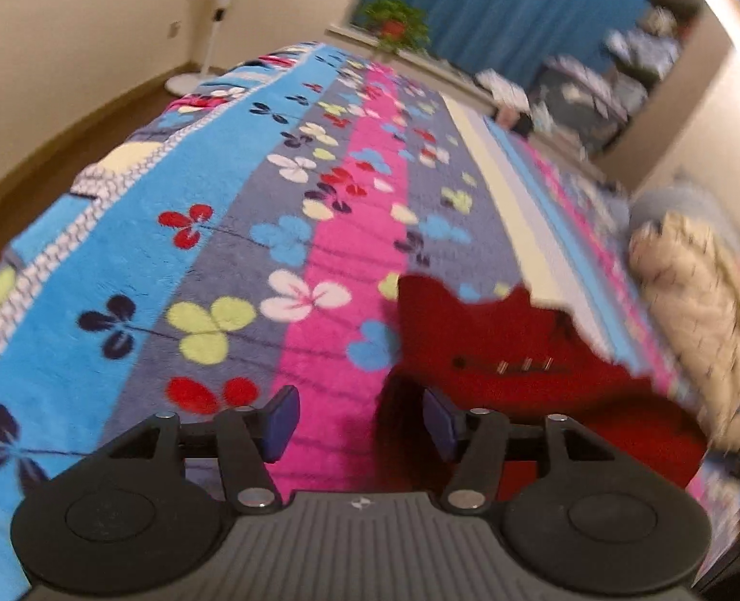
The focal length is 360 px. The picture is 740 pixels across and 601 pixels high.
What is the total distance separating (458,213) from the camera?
0.568 m

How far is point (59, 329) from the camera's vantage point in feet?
0.605

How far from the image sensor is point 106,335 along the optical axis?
0.203 m

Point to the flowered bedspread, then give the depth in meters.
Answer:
(229, 236), 0.317 meters

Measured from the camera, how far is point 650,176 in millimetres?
1825

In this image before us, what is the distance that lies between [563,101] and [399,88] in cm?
139.4

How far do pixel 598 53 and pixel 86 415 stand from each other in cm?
322.5

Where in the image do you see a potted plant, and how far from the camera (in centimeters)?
[393, 19], 157.1 centimeters

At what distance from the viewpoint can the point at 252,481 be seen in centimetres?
6.3

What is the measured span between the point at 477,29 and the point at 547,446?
2.721 m

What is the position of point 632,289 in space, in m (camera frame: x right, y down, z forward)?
(0.787, -0.037, 0.864)

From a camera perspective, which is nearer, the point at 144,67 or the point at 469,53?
the point at 144,67

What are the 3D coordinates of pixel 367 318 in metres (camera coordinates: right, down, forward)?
(-0.002, 0.016, 0.327)

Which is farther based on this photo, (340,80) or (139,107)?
(139,107)

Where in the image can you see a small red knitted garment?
[527, 364]

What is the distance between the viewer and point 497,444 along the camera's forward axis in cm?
8.0

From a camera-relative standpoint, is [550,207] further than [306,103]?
Yes

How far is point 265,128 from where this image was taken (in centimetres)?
49.0

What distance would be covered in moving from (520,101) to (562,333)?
6.494 feet

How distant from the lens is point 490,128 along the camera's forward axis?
4.118 ft
